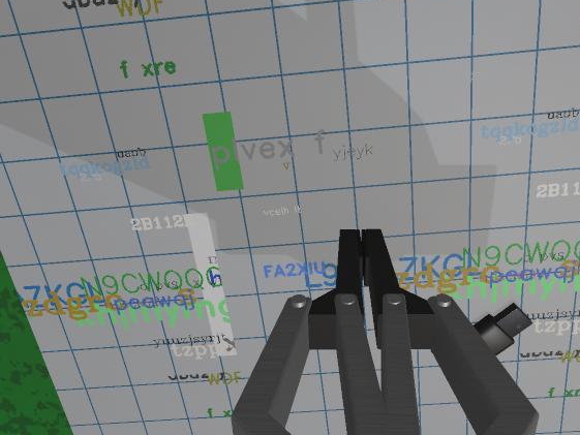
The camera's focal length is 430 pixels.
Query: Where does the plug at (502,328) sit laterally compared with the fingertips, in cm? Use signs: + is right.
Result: 6.7
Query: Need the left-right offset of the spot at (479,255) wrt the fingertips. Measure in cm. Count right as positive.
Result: 5.4
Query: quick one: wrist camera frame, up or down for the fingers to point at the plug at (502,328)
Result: down
